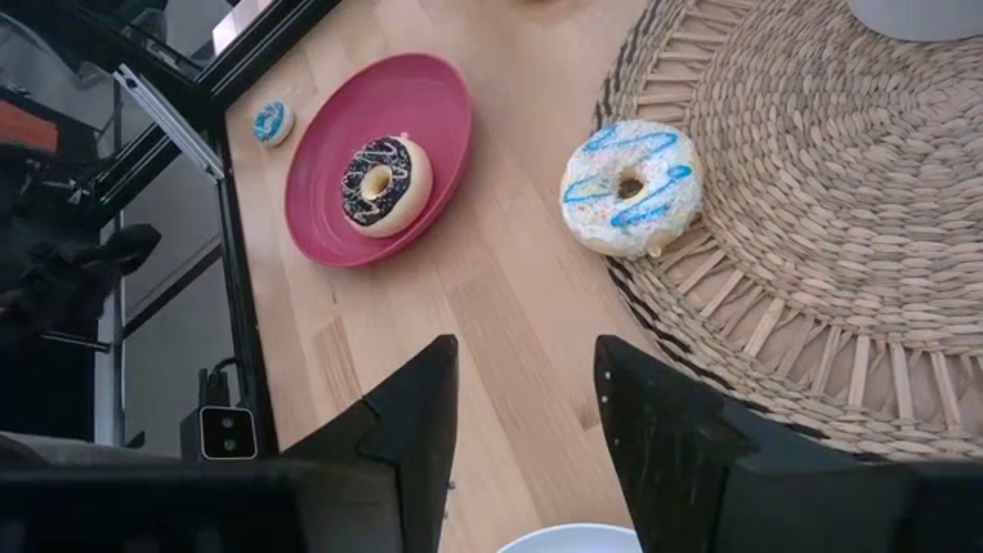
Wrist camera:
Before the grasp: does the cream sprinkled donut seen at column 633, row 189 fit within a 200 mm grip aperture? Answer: yes
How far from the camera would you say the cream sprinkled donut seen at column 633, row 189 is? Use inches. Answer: I'd estimate 11.9 in.
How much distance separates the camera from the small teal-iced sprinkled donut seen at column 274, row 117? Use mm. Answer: 535 mm or so.
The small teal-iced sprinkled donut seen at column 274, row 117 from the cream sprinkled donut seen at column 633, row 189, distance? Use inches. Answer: approx 16.3 in
